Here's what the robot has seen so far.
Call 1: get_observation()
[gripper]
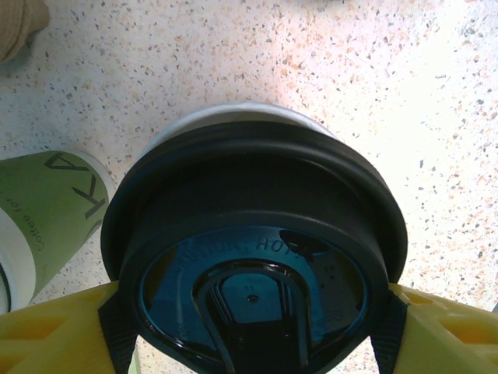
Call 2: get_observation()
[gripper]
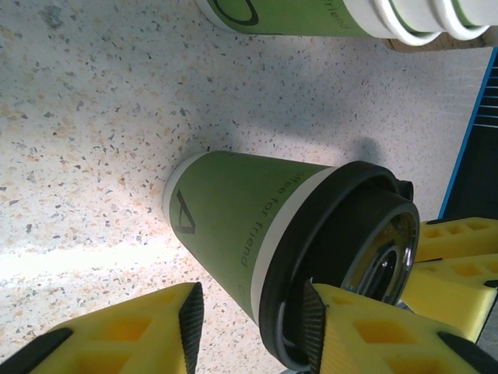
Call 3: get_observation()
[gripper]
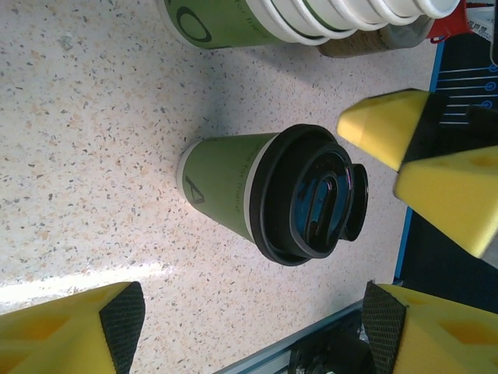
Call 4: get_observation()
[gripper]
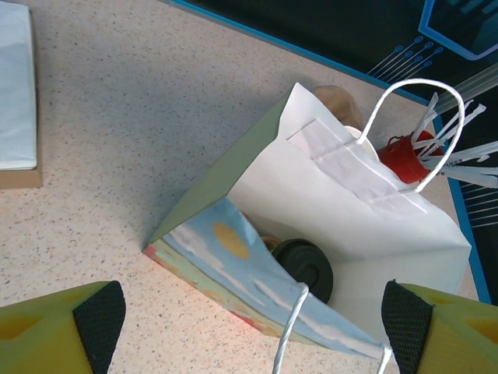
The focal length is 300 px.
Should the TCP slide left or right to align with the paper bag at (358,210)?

right

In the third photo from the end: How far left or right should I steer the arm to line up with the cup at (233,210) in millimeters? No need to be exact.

8 left

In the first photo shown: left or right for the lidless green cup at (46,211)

left

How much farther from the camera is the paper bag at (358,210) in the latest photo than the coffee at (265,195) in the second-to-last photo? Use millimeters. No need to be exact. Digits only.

144

